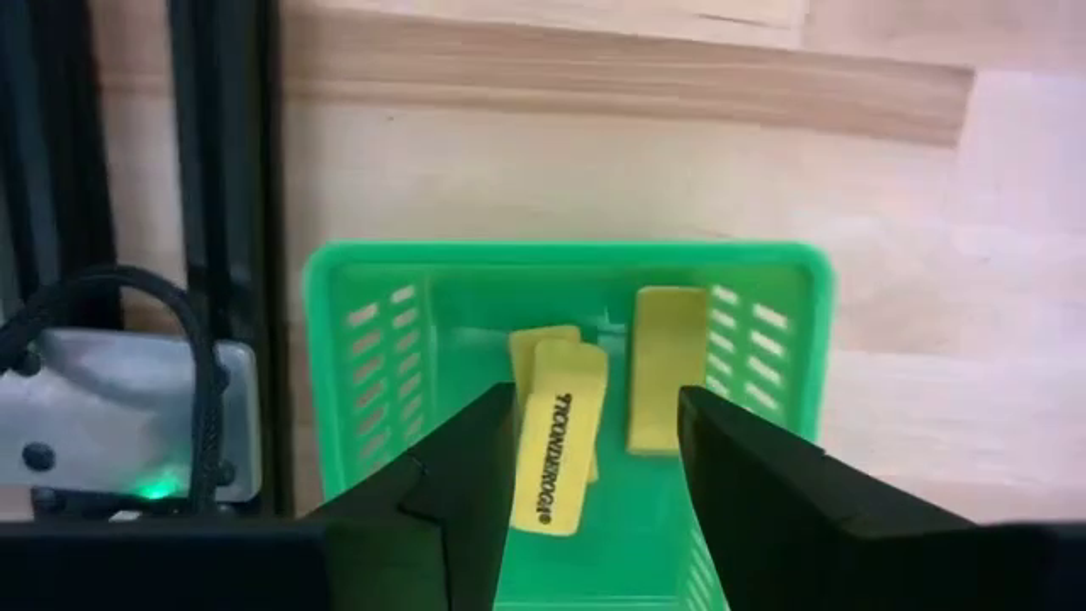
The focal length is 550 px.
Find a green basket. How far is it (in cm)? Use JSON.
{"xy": [416, 306], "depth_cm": 16.9}
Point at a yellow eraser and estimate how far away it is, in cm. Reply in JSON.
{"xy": [564, 409], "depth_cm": 15.8}
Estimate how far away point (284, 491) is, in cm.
18.2
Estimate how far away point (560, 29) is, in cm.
15.9
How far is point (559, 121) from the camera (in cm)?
16.6
